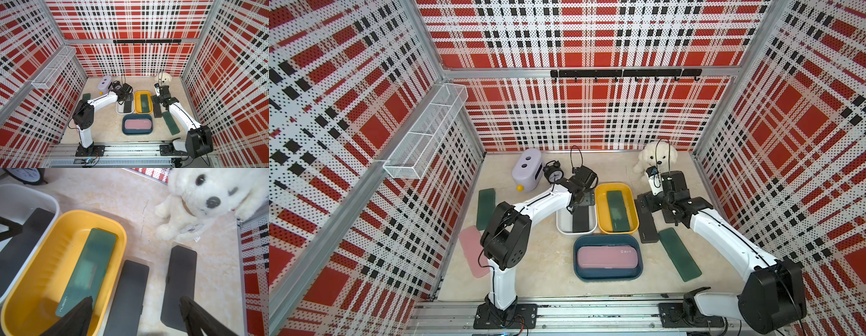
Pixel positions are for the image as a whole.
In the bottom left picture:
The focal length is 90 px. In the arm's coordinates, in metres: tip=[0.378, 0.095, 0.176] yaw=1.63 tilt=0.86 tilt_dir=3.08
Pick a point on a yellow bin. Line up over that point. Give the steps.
Yellow bin: at (71, 249)
Spot straight below the gripper: (127, 296)
Offset right in the image ~ -0.157 m
Offset up in the image ~ 0.109 m
Image right, in the arm's axes = (cos(yaw), sin(yaw)) = (cos(1.63), sin(1.63)) = (-0.059, 0.998)
Image up, in the arm's axes = (-sin(yaw), cos(yaw)) = (-0.998, -0.059)
Move = offset right * image right + offset up * image up = -0.157 * (-0.059, 0.998) + 0.109 * (-0.998, -0.059) = (-0.100, -0.163) m
New position = tip + move = (0.378, 0.095) + (-0.100, -0.163) = (0.278, -0.068) m
Distance to move = sqrt((-0.100)**2 + (-0.163)**2) = 0.191 m
Lined up before moving (within 0.02 m)? 0.191 >= 0.02, so no
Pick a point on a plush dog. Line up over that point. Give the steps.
Plush dog: at (204, 197)
Spot straight below the gripper: (127, 296)
Offset right in the image ~ 0.108 m
Offset up in the image ~ 0.143 m
Image right, in the arm's axes = (cos(yaw), sin(yaw)) = (cos(1.63), sin(1.63)) = (-0.059, 0.998)
Image up, in the arm's axes = (-sin(yaw), cos(yaw)) = (-0.998, -0.059)
Move = offset right * image right + offset up * image up = 0.108 * (-0.059, 0.998) + 0.143 * (-0.998, -0.059) = (-0.149, 0.099) m
New position = tip + move = (0.378, 0.095) + (-0.149, 0.099) = (0.229, 0.194) m
Distance to move = sqrt((-0.149)**2 + 0.099**2) = 0.179 m
Lined up before moving (within 0.02 m)? 0.179 >= 0.02, so no
